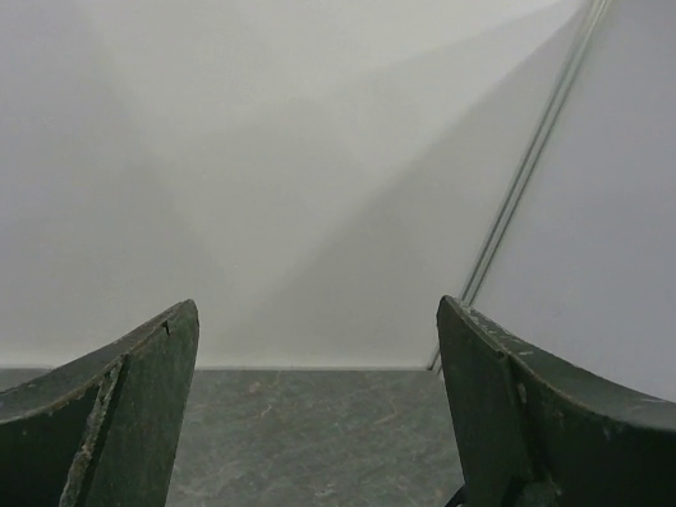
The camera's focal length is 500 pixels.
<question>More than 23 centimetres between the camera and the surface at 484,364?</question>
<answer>no</answer>
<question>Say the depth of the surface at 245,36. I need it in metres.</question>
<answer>about 0.733 metres</answer>
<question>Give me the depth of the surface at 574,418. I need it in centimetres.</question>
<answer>about 7.1 centimetres</answer>
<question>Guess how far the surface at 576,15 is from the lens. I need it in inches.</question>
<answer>about 40.3 inches</answer>
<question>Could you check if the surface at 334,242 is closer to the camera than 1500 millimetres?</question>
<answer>yes</answer>
